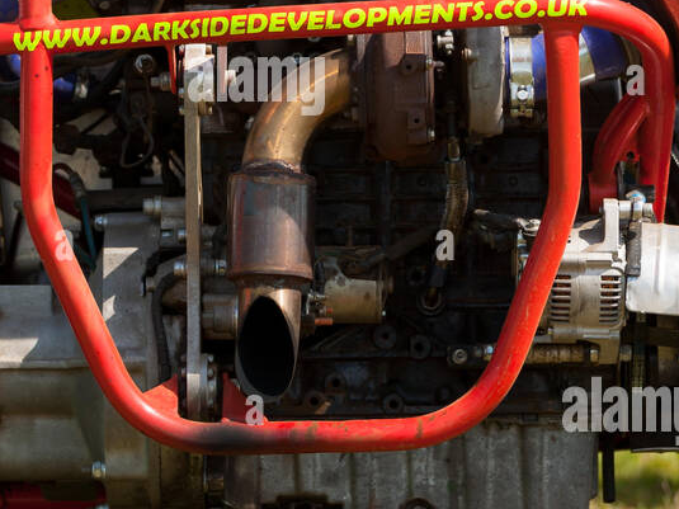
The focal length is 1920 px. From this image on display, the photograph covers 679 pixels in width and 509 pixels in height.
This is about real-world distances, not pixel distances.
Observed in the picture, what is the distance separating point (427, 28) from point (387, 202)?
1.56ft

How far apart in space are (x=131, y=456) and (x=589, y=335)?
788mm

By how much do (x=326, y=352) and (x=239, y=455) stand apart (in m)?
0.32

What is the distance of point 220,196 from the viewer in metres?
3.34

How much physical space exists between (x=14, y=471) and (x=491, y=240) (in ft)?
2.98

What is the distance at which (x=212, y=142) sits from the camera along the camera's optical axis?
335cm

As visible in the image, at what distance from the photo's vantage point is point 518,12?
2877 millimetres

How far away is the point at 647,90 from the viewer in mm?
3196

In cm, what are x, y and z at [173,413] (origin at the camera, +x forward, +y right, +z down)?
(302, -26, 25)

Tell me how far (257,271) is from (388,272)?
33 centimetres

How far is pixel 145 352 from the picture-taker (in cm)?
319

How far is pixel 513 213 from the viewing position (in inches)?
133

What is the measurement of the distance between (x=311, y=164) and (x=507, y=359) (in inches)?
22.6

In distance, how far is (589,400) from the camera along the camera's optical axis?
3.33m

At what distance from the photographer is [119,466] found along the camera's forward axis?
3231 millimetres

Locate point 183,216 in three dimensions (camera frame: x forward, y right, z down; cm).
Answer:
(331, -27, -7)

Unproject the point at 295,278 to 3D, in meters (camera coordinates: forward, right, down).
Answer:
(3.06, -0.07, 0.04)

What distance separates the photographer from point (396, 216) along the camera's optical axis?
3351 mm
